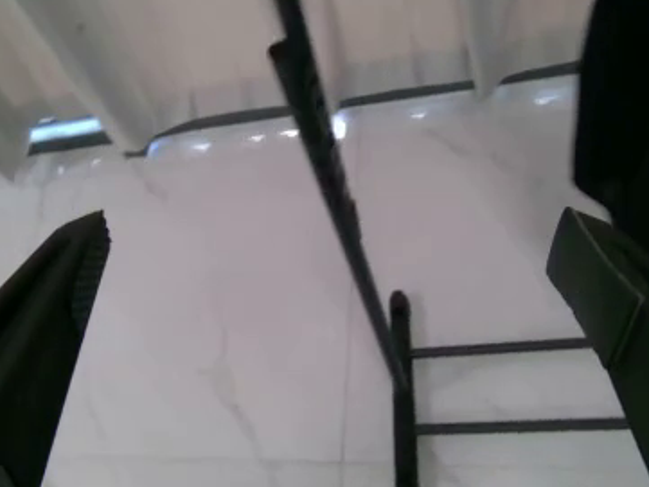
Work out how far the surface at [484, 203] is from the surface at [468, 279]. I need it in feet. 0.6 feet
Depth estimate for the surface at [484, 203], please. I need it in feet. 4.2 feet
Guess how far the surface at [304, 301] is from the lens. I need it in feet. 4.0 feet
